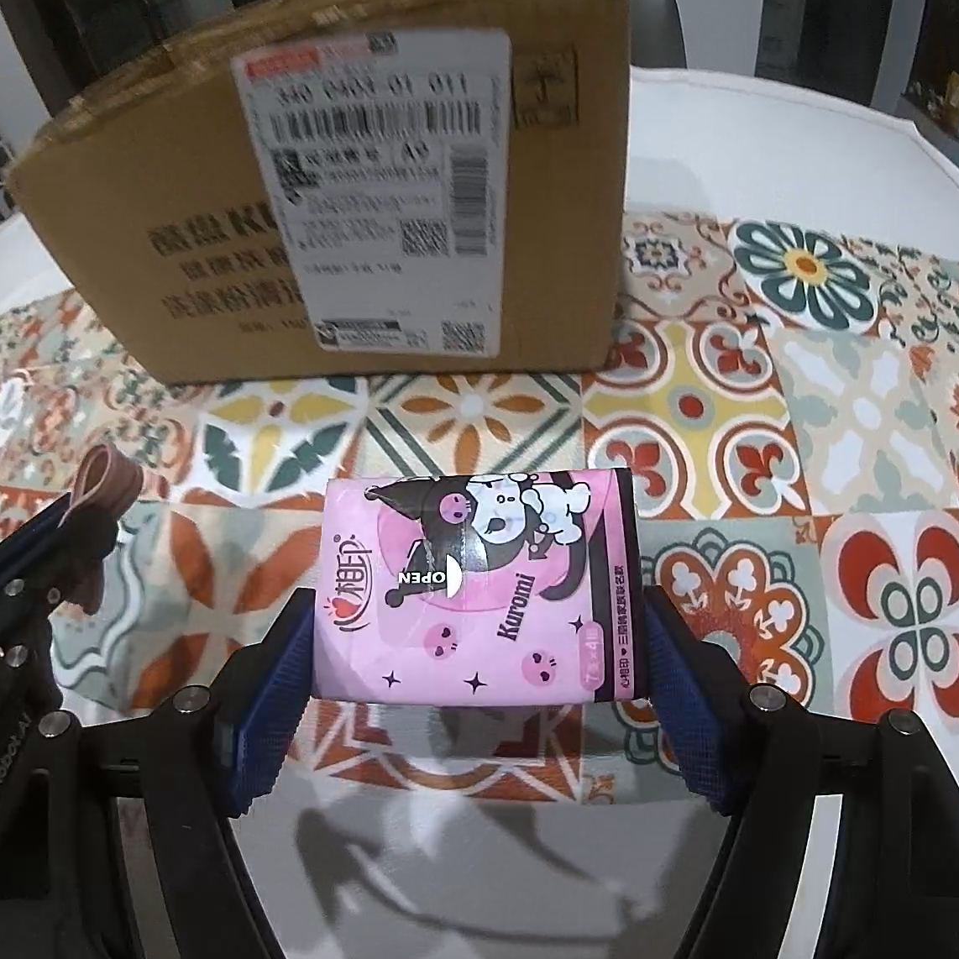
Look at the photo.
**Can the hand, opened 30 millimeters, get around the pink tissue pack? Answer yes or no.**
No.

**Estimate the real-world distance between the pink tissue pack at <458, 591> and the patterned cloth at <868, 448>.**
191 millimeters.

